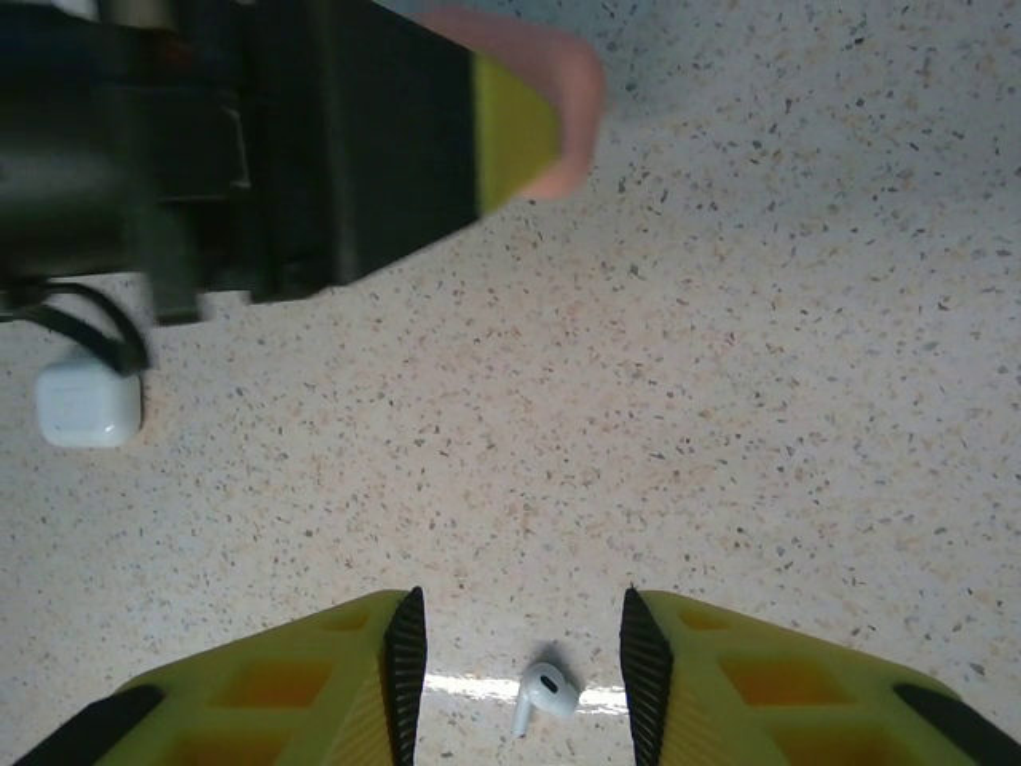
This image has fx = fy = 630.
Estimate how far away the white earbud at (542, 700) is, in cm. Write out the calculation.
Actual size: about 2.4 cm
Edge pixels: (517, 695), (576, 707)
Apparent size = sqrt((576 - 517)^2 + (707 - 695)^2) = 60 px
Distance from the camera = focal length * actual size / apparent size = 630 * 2.4 / 60 = 25.2 cm
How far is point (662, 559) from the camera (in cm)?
22.7
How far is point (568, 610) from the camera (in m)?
0.240
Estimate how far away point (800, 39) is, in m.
0.210
